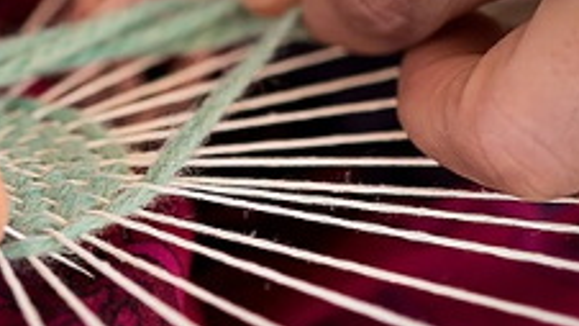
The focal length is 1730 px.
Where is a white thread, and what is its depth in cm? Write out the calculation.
Location: (303, 142)
Opposite edges: (193, 155), (406, 134)
Span in the image = sqrt((406 - 193)^2 + (155 - 134)^2) = 214 px
Real span: about 2.8 cm
Depth = focal length * real span / span in the image = 1730 * 2.8 / 214 = 22.6 cm
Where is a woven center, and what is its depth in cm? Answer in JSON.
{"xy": [29, 173], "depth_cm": 21.9}
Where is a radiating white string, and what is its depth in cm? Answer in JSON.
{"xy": [365, 191], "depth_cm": 21.6}
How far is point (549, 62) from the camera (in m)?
0.199
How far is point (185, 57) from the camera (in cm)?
26.0
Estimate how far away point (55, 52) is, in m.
0.242
